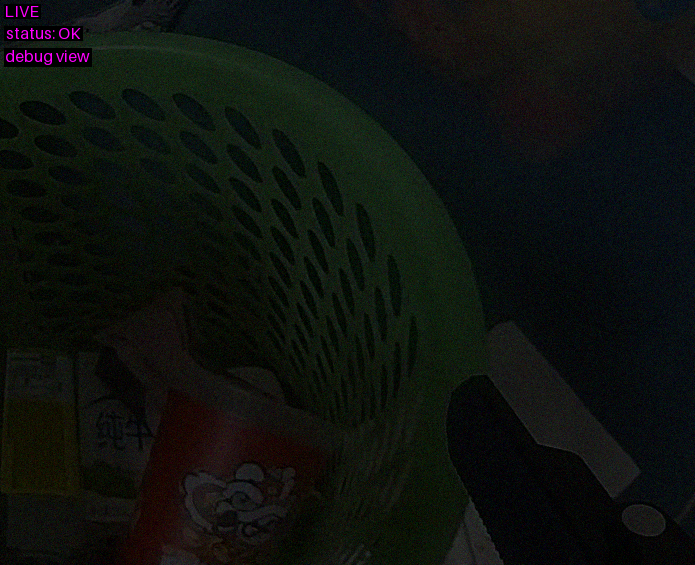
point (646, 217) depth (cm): 55.7
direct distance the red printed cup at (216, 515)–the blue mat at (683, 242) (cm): 47.8
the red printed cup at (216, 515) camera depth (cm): 24.7
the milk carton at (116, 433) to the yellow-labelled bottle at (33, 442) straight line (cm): 4.5
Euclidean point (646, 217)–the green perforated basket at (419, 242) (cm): 43.7
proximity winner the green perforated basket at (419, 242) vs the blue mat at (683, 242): green perforated basket
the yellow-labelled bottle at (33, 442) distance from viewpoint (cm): 27.5
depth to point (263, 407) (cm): 25.7
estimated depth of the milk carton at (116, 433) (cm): 30.8
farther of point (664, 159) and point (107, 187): point (664, 159)
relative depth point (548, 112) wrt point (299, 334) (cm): 20.7
